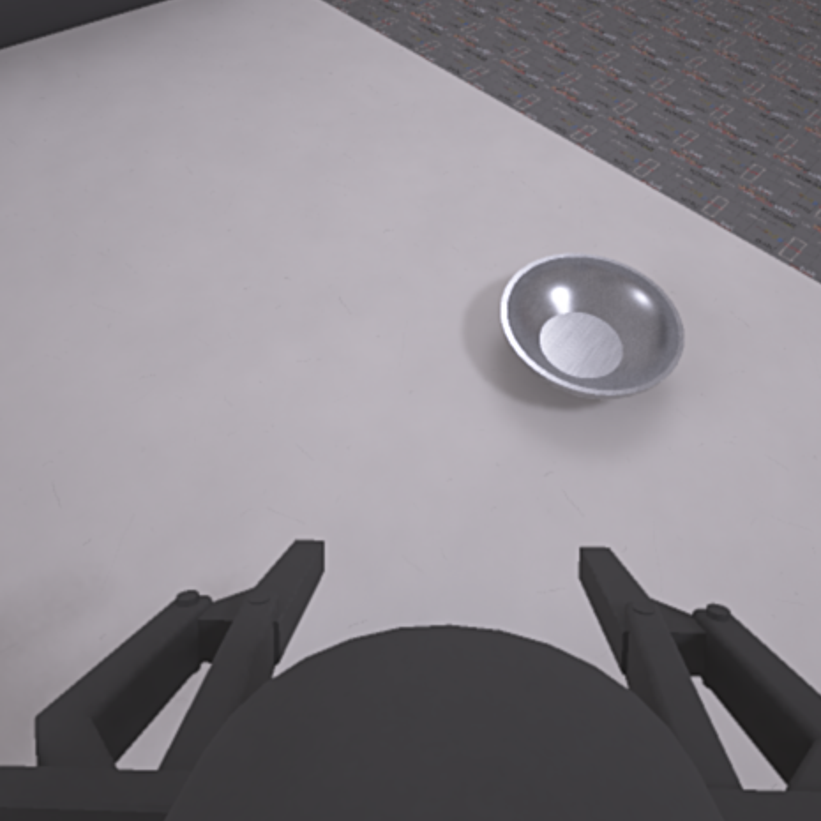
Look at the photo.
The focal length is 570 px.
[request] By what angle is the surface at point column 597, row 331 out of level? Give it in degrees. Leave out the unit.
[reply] 0
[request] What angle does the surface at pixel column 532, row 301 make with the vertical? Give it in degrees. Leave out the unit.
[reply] 52
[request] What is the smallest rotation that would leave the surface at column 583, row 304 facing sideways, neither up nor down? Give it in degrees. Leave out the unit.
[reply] 63
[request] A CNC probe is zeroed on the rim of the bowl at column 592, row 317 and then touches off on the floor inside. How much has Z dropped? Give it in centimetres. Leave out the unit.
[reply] 3
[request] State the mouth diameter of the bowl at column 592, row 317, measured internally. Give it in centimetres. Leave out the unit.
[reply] 12
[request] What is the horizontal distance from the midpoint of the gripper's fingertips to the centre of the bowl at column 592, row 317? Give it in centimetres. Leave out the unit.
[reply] 24
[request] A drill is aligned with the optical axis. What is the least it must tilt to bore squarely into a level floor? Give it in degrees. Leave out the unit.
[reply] 31
